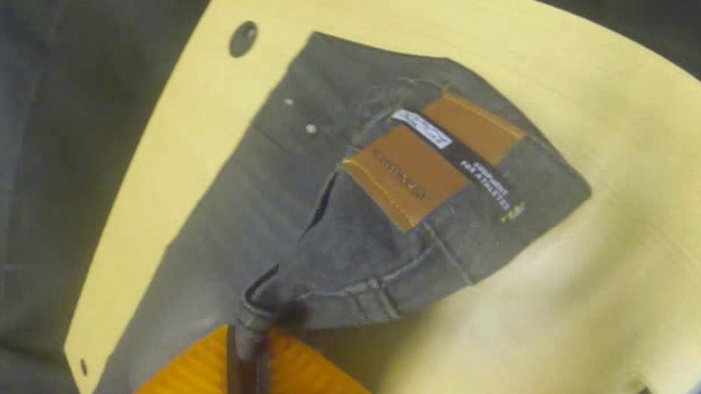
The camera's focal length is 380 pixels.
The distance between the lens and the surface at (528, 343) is 18.5 cm.
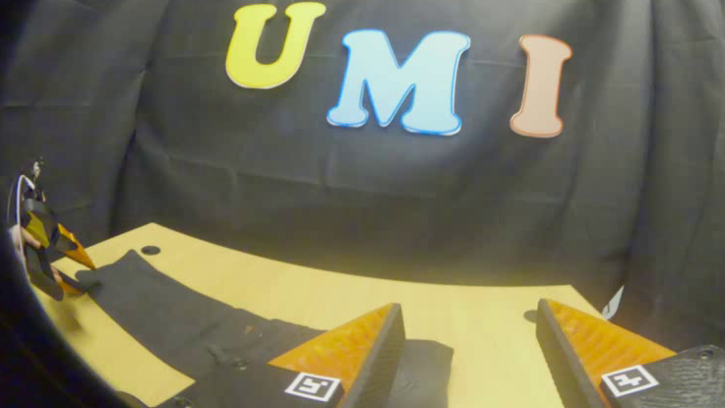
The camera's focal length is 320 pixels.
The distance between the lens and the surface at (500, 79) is 66.5 cm.
